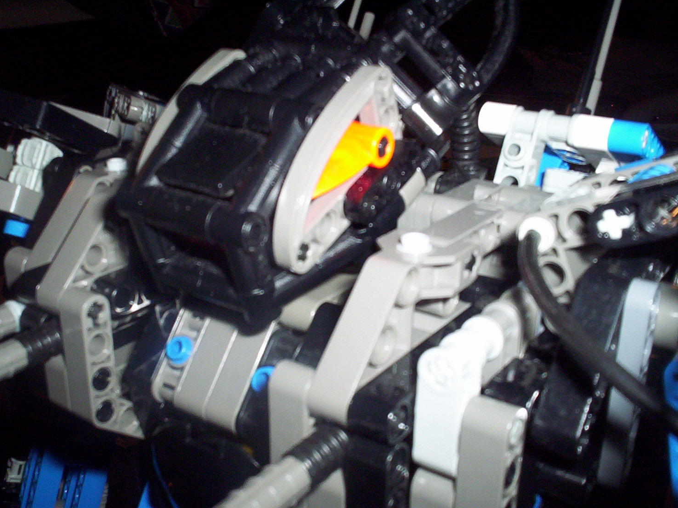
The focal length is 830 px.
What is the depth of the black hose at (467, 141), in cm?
22.0
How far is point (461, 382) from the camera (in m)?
0.135
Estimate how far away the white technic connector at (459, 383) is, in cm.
13.9
